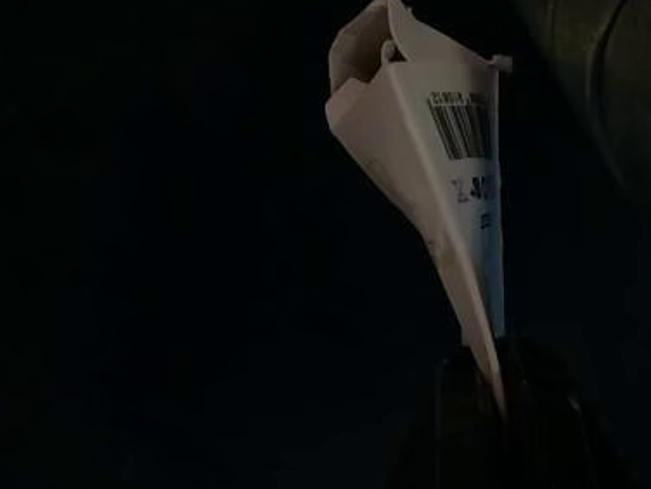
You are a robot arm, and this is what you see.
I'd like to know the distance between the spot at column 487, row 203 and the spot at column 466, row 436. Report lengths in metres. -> 0.038
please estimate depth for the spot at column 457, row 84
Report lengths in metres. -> 0.109
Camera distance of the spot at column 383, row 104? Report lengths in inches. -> 4.2
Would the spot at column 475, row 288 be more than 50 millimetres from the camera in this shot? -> yes
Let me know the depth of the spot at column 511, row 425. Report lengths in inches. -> 3.2
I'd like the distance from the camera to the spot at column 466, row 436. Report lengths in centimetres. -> 8.0
